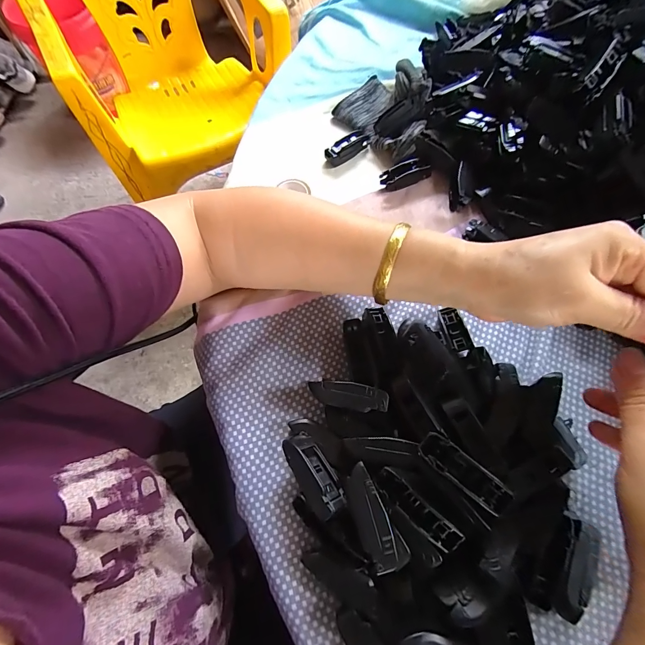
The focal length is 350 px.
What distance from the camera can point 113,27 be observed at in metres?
1.044

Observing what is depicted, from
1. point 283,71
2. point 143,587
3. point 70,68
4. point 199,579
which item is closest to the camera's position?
point 143,587

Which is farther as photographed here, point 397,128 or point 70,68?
point 70,68

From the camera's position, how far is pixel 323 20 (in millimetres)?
451

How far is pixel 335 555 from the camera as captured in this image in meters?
0.218

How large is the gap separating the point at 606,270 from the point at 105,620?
1.091 ft

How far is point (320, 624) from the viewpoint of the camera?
21.7 centimetres

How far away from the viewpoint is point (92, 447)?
0.222 meters

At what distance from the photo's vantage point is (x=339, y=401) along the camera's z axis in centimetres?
23.9

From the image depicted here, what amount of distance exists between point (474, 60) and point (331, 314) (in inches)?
11.23

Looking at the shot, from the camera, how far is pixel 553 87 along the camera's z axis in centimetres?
29.0

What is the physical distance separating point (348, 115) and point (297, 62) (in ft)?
0.363

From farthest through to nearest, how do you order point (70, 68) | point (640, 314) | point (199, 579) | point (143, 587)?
point (70, 68) → point (199, 579) → point (143, 587) → point (640, 314)

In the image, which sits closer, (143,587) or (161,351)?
(143,587)

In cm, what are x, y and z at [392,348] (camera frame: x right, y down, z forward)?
(5.2, 1.9, 26.5)

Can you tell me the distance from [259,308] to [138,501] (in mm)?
160

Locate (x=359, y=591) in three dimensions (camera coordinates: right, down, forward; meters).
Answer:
(0.022, 0.161, 0.211)

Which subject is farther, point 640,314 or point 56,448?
point 56,448

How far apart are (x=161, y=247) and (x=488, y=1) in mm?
475

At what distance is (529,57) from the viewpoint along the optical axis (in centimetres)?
30.4

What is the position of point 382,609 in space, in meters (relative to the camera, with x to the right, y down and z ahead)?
(0.035, 0.166, 0.204)

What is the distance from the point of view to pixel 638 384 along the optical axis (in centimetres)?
17.9

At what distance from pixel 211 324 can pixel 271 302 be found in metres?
0.053
